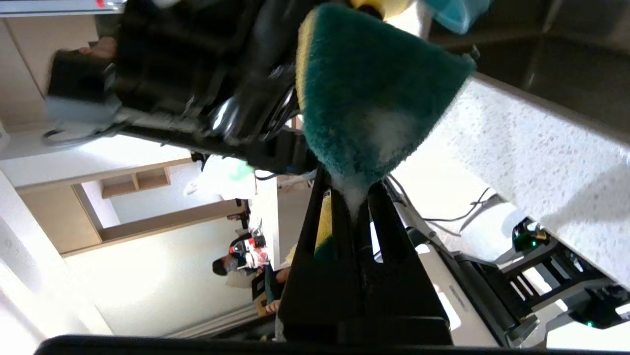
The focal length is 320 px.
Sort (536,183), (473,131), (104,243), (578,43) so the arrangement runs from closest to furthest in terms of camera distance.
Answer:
1. (536,183)
2. (473,131)
3. (578,43)
4. (104,243)

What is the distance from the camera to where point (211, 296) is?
4766 millimetres

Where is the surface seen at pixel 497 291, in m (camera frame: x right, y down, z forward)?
(0.394, 0.241, 0.690)

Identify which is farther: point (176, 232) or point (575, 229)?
point (176, 232)

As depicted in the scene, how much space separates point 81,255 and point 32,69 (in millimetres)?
2078

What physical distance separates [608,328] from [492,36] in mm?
913

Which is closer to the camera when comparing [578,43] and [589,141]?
[589,141]

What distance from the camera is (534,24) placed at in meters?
0.439

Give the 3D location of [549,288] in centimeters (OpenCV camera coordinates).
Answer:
(60.9, 28.1, 82.7)

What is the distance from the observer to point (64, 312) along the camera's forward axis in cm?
367.1

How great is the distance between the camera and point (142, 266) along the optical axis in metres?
4.091

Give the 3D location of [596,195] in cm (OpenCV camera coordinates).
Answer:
(22.3, 1.2, 25.1)

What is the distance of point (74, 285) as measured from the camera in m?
3.793

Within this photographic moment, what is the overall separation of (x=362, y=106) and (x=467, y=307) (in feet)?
1.526

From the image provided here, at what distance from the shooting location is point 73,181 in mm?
3300

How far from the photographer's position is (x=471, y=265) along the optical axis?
1.964 ft

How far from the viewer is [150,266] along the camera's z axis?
4.137m

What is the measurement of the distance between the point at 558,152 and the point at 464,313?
0.273 metres

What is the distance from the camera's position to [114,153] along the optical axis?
3.372 m

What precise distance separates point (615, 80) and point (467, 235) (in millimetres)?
926

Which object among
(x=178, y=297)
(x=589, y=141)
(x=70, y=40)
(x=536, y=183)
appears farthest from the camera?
(x=178, y=297)

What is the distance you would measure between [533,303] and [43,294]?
4493 millimetres
